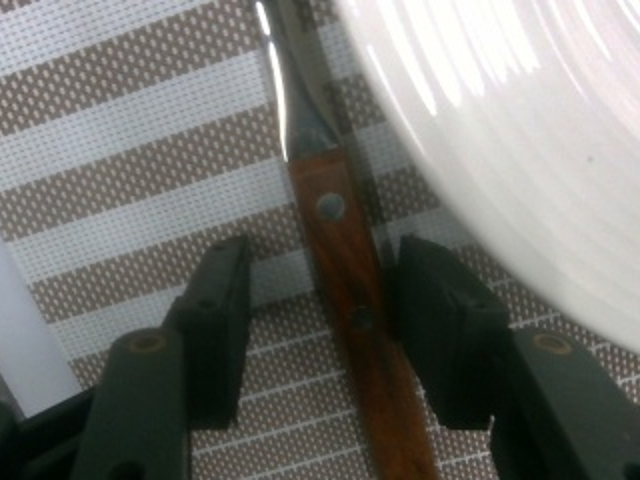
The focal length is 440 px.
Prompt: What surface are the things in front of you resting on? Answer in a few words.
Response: A striped woven placemat

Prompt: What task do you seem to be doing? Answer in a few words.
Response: Grasping a wooden-handled utensil

Prompt: Estimate the camera's range to the spot at (343, 271). I need it in cm. Spell it out.
Response: Eight centimetres.

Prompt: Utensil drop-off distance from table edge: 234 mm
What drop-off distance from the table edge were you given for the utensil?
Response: The drop-off distance given is 234 mm from the table edge.

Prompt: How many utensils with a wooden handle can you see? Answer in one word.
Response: One

